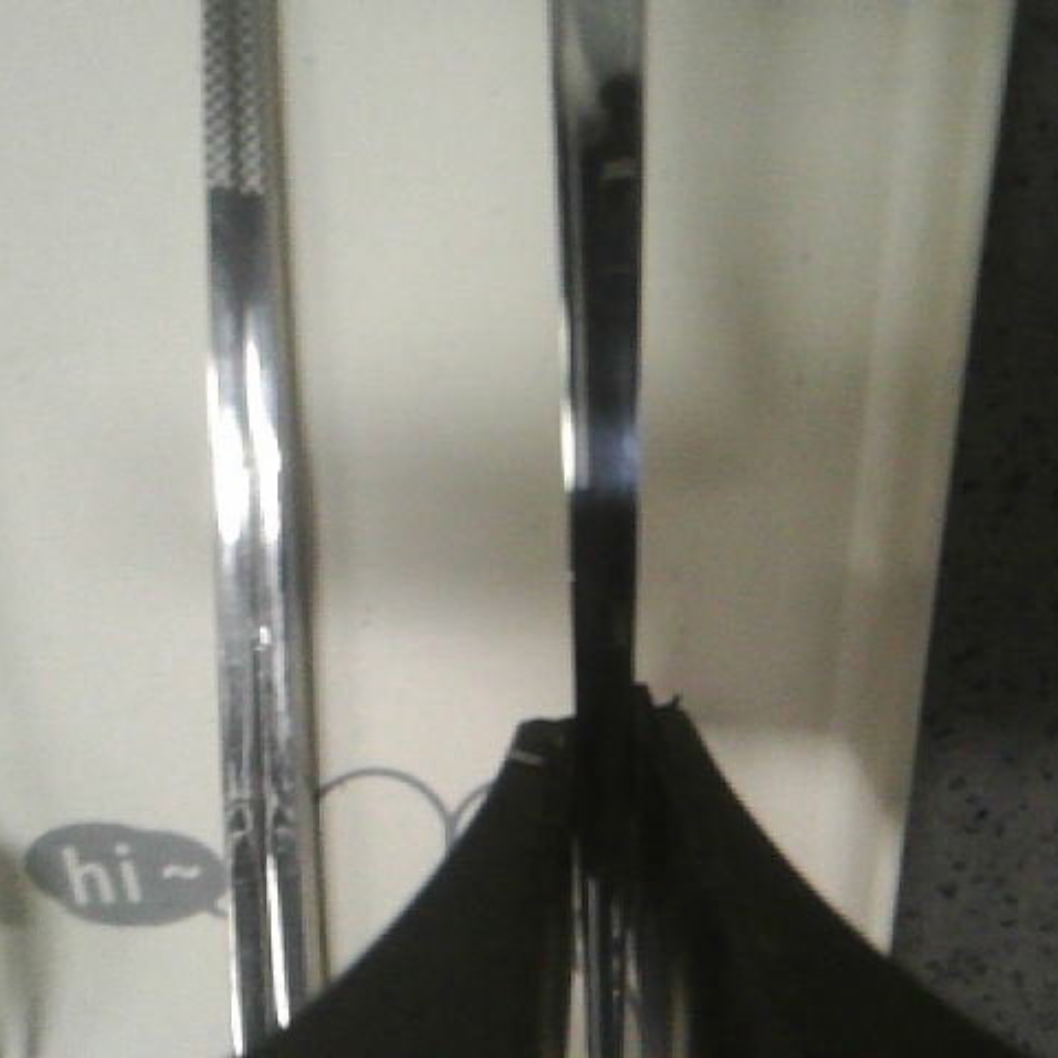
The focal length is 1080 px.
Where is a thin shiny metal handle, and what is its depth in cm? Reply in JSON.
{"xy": [265, 649], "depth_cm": 15.5}
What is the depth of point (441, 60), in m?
0.133
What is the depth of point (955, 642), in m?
0.149
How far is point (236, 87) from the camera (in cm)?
13.5
